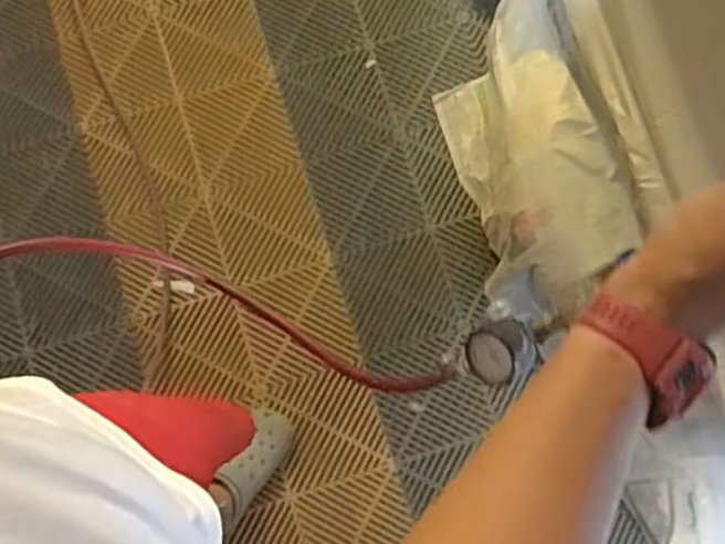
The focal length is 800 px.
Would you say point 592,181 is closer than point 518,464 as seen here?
No

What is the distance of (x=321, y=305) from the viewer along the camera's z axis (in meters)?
1.533

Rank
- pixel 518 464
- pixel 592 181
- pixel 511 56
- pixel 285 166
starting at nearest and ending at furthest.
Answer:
pixel 518 464
pixel 592 181
pixel 511 56
pixel 285 166

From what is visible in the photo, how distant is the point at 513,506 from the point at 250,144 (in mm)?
1299

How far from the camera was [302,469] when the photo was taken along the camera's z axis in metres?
1.455

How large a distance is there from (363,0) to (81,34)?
0.570 meters

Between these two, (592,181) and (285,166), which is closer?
(592,181)

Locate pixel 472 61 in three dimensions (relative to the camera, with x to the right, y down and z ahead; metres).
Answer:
(0.220, -0.422, 1.607)

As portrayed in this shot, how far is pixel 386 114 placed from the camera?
158.8cm

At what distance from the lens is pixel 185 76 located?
1.604 m

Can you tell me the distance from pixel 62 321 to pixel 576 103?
39.23 inches

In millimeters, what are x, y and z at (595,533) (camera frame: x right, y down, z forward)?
(108, 121, 371)

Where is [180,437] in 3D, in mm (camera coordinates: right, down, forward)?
(-194, 176, 859)

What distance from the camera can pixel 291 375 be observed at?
1.496 metres

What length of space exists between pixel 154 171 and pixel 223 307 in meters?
0.299

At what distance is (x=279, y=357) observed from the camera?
150.5 cm

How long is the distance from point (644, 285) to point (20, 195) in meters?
1.420

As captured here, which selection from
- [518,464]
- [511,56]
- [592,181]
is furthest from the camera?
[511,56]

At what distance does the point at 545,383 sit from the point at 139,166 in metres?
1.299

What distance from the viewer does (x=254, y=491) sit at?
138.9 centimetres

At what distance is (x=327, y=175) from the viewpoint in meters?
1.569

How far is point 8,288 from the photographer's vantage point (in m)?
1.503

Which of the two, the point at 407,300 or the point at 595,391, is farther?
the point at 407,300
